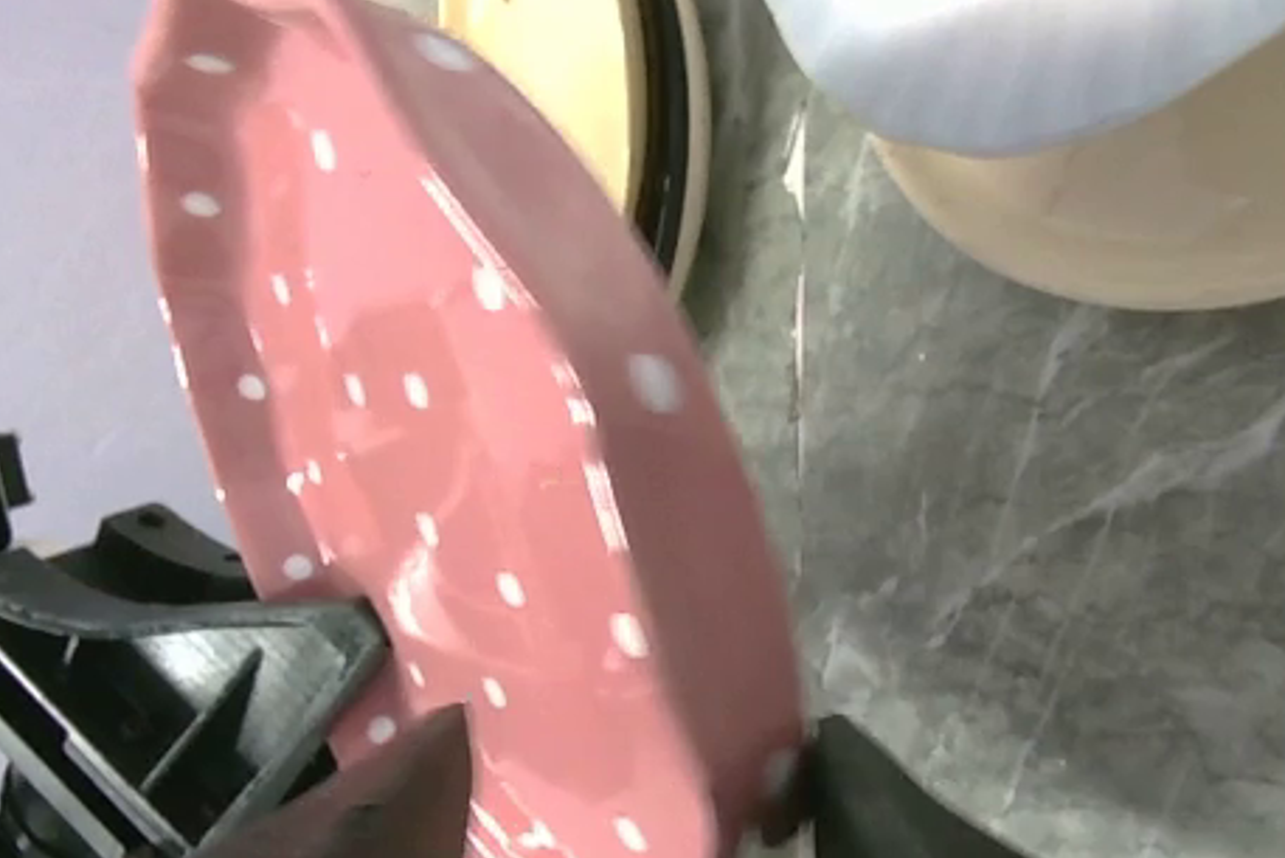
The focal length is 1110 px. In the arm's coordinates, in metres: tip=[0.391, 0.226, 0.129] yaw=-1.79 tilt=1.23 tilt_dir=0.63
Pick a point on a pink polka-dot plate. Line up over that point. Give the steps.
Pink polka-dot plate: at (462, 420)
Going straight down, the gripper lands at: (1218, 646)
Gap right in the picture ~ -0.064 m
Gap up in the picture ~ 0.039 m
Picture right, in the arm's axes = (cos(yaw), sin(yaw)) = (cos(-1.79), sin(-1.79)) = (-0.217, -0.976)
Picture up, in the arm's axes = (-sin(yaw), cos(yaw)) = (0.976, -0.217)
Move = gap right * picture right + gap up * picture up = -0.064 * (-0.217, -0.976) + 0.039 * (0.976, -0.217) = (0.052, 0.054) m
Goal = tip + move = (0.391, 0.226) + (0.052, 0.054) = (0.443, 0.280) m
Distance to move = sqrt(0.052**2 + 0.054**2) = 0.075 m
Already lined up (within 0.02 m)? 0.075 >= 0.02, so no
